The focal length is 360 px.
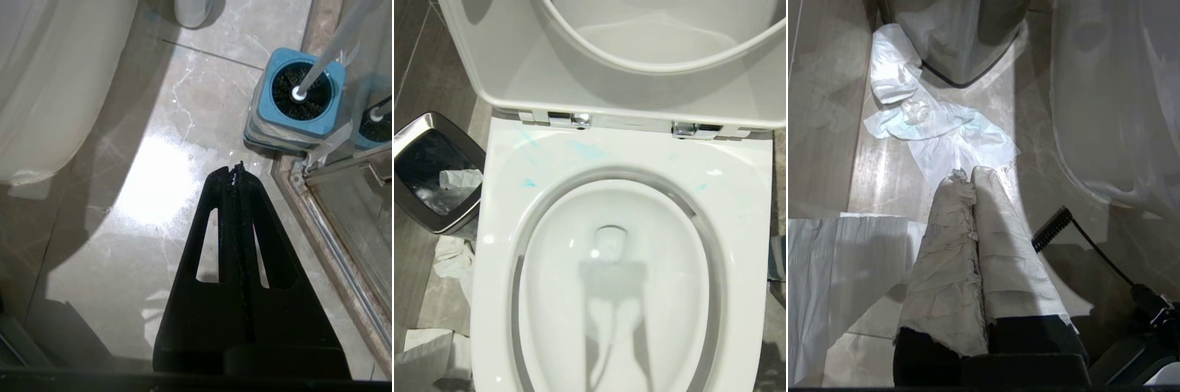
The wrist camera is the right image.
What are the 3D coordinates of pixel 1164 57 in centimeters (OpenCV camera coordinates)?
(13.1, -10.3, 28.4)

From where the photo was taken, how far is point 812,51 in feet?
1.260

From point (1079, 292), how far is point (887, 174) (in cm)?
40.1

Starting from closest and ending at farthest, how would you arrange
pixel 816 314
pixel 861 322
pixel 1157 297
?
pixel 816 314 < pixel 1157 297 < pixel 861 322

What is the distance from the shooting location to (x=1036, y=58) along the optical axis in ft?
2.192

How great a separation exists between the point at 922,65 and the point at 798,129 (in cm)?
31.7

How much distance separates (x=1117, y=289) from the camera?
2.169ft

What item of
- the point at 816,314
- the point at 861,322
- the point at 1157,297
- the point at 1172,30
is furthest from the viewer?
the point at 861,322

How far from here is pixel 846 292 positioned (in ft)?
0.948

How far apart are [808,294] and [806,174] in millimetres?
254

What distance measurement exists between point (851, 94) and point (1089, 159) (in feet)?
1.295

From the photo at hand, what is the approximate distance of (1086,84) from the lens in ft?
1.832

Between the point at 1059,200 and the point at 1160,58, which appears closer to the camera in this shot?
the point at 1160,58

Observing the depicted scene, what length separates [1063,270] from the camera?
65.4 centimetres

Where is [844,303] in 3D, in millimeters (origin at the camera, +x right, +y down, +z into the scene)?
(-117, 90, 283)

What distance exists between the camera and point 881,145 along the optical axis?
619 millimetres

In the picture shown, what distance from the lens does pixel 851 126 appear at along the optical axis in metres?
0.567

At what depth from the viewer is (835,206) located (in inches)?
21.45

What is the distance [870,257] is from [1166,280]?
21.35 inches

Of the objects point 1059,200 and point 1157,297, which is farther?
point 1059,200

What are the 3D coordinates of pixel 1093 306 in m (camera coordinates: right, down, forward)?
(0.190, 0.194, 0.657)

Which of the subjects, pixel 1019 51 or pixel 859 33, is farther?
pixel 1019 51

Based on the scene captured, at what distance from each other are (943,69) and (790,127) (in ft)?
1.027
